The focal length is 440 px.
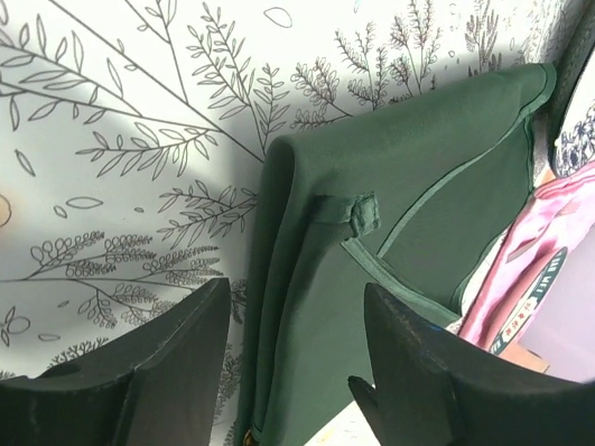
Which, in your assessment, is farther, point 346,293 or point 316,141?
point 346,293

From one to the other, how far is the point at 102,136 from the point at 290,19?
0.214 feet

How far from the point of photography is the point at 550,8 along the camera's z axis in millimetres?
253

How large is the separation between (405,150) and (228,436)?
0.594 ft

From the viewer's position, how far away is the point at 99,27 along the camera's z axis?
9.9cm

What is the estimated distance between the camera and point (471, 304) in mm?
485

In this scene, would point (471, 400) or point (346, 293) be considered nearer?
point (471, 400)

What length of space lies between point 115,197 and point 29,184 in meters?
0.022

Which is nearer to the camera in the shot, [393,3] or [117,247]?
[117,247]

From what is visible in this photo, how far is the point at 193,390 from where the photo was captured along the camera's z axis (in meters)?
0.099

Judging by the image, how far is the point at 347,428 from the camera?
1.287ft

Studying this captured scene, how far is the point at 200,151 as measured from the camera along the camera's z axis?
0.439 feet

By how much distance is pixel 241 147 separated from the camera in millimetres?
144

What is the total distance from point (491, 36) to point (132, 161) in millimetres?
191

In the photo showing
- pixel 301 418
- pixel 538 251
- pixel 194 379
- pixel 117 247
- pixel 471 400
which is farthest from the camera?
pixel 538 251

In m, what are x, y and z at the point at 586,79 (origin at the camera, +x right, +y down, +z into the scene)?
(0.226, -0.112, 0.342)

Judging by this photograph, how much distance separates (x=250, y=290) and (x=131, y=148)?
0.081 metres

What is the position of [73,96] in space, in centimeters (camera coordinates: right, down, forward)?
(-5.2, -2.9, 10.2)

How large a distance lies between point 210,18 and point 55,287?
0.085 meters

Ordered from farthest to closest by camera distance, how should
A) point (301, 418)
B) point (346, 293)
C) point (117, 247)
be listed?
point (301, 418)
point (346, 293)
point (117, 247)

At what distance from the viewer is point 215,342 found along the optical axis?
125mm

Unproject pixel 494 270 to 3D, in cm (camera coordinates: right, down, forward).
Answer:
(21.2, 5.1, 46.8)

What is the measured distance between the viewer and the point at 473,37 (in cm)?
21.0
